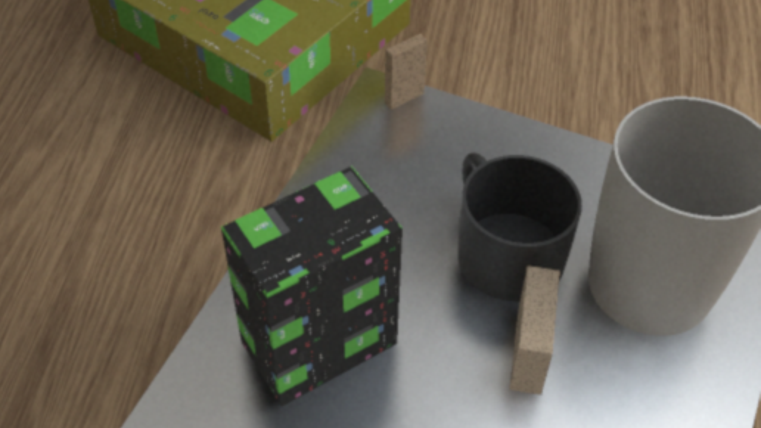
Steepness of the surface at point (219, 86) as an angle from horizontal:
90°
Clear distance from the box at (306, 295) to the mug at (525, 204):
7.5 cm
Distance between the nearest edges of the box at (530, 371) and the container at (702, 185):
3.3 cm
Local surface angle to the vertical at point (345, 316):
0°
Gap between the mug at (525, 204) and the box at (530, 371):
0.5 cm
